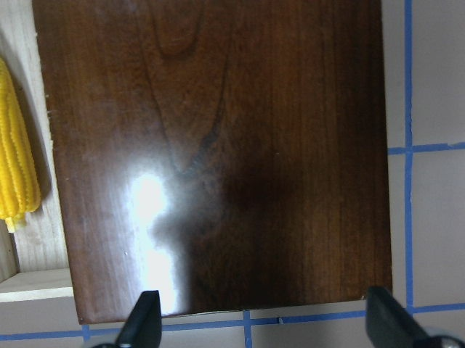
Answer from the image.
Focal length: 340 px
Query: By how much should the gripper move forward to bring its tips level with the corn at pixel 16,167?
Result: Roughly 16.4 centimeters ahead of the tips.
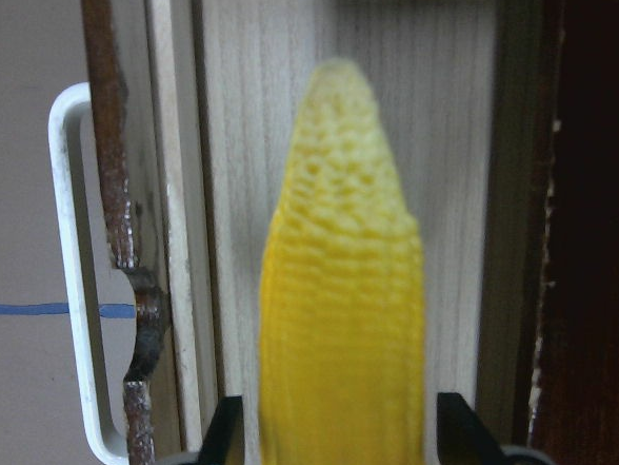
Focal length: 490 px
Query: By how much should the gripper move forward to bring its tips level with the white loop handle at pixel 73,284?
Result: Roughly 4.5 centimeters ahead of the tips.
